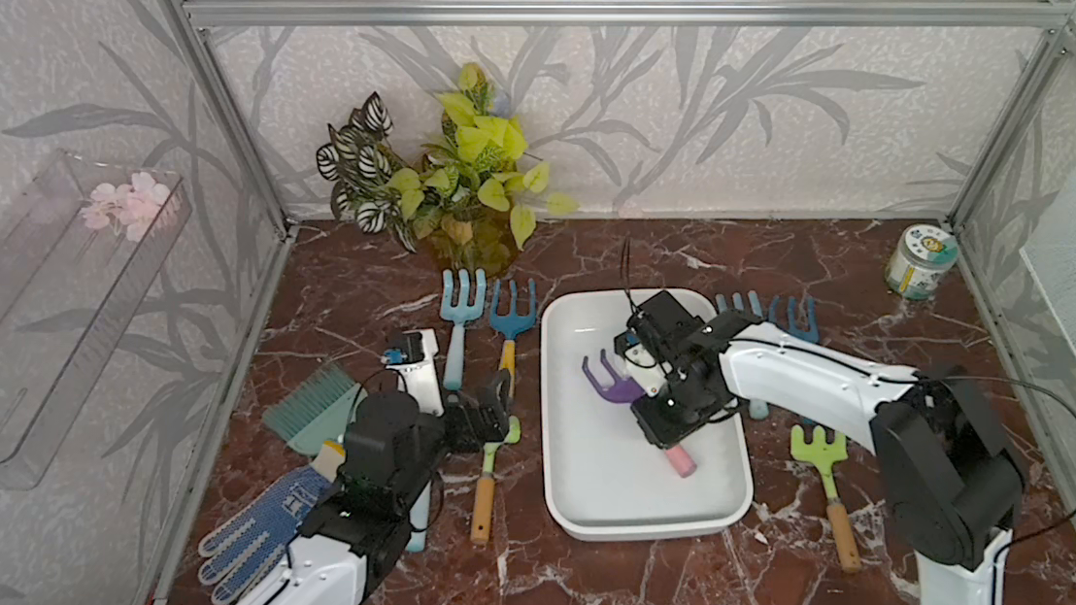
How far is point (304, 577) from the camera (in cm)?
55.4
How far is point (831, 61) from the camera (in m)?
1.05
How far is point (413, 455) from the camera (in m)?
0.67
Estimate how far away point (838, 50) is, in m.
1.04
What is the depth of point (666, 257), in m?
1.18
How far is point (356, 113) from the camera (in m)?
0.99
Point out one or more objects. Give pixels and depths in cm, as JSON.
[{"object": "potted plant amber vase", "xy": [464, 194], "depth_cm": 102.2}, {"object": "pink artificial flowers", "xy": [132, 208], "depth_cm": 78.1}]
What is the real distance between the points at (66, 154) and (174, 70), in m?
0.26
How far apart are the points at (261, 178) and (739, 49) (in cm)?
79.7
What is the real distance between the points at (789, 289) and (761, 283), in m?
0.04
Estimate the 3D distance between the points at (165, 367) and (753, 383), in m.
0.78
